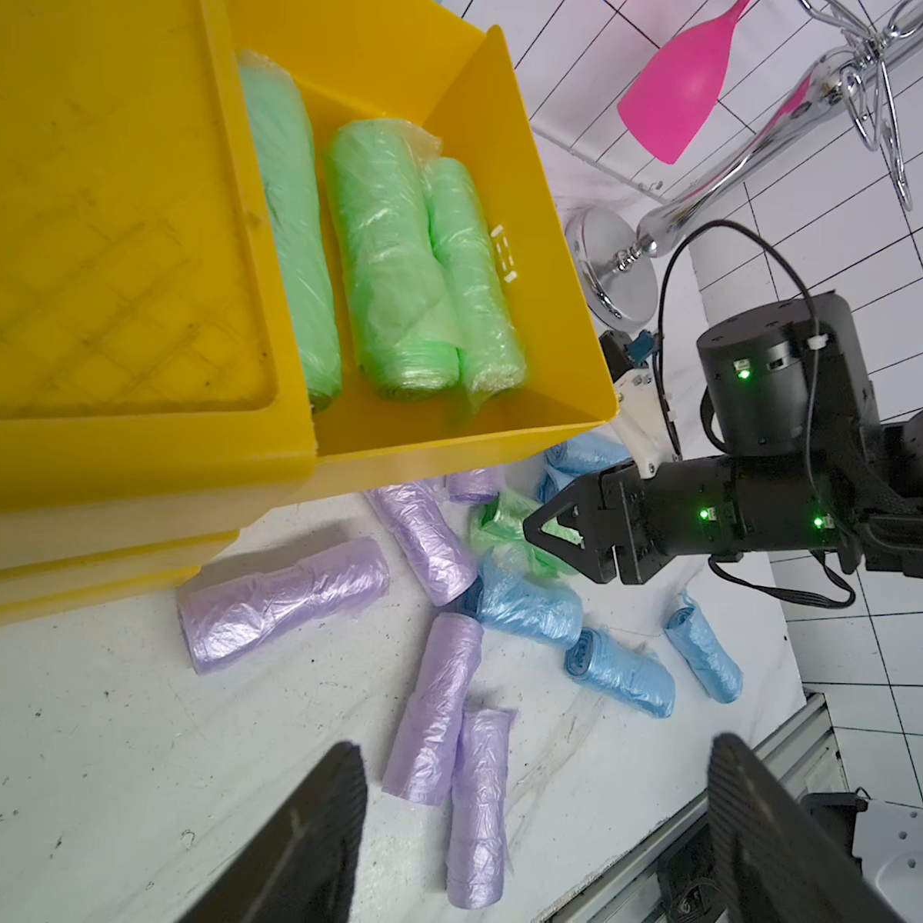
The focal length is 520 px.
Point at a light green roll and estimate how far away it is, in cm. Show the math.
Location: (491, 357)
Opposite edges: (435, 160), (500, 392)
Size in pixels = √((500 − 435)² + (392 − 160)²) = 241 px
Real size ≈ 10.4 cm
Depth = focal length × real size / size in pixels = 520 × 10.4 / 241 = 22.4 cm
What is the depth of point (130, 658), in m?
0.260
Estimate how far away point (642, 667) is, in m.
0.459
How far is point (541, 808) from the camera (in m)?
0.396
